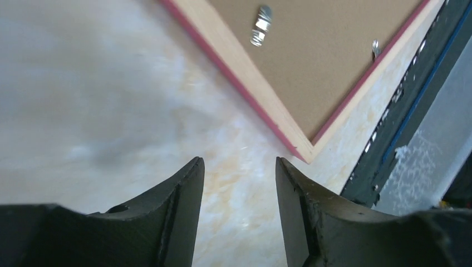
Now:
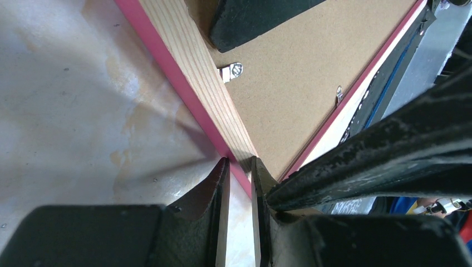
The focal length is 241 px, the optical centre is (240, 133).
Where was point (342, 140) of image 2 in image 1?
[393, 98]
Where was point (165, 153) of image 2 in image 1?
[209, 109]
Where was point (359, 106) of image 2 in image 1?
[413, 60]
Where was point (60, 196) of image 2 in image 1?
[144, 137]
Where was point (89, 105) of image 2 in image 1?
[154, 76]
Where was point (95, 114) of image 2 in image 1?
[158, 82]
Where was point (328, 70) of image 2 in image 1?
[360, 26]
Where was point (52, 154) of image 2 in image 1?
[136, 110]
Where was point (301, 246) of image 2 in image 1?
on the gripper
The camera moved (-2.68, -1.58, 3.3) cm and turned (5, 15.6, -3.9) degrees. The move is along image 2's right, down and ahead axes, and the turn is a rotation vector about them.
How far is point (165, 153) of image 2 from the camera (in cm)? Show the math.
Match in image 1: (209, 109)
Lens distortion: small
Corrected for the turn = (209, 109) rotated by (-5, -15.6, 3.9) degrees = (140, 125)
Shift in y = 125 − 153 = -28 px
Pixels from centre = 125 − 133 = -8 px
Depth = (focal length × move down − pixels from centre × move ahead) ÷ shift = (241 × (-1.58) − (-8) × 3.3) ÷ (-28) = (-380.78 − (-26.4)) ÷ (-28) = -354.38 ÷ (-28) = 12.7 cm
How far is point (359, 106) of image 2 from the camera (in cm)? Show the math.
Match in image 1: (413, 60)
Lens distortion: small
Corrected for the turn = (413, 60) rotated by (-5, -15.6, 3.9) degrees = (329, 99)
Shift in x = 329 − 359 = -30 px
Pixels from centre = 329 − 240 = 89 px
Depth = (focal length × move right − pixels from centre × move ahead) ÷ shift = (241 × (-2.68) − 89 × 3.3) ÷ (-30) = (-645.88 − 293.7) ÷ (-30) = -939.58 ÷ (-30) = 31.3 cm
